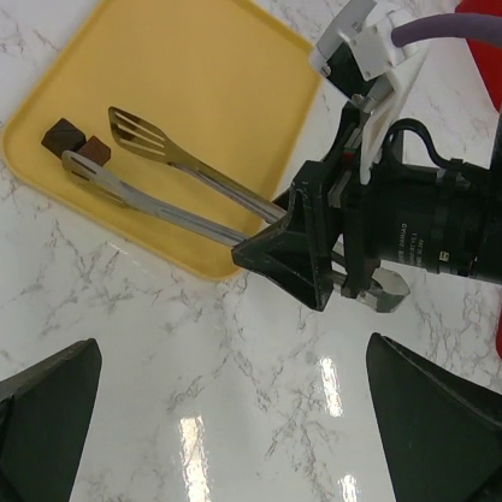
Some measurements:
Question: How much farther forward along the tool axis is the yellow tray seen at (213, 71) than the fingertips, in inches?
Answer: 15.0 in.

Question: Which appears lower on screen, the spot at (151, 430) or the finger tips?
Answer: The spot at (151, 430).

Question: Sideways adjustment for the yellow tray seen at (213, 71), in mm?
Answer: 19 mm left.

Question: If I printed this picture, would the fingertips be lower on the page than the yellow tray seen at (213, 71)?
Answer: Yes.

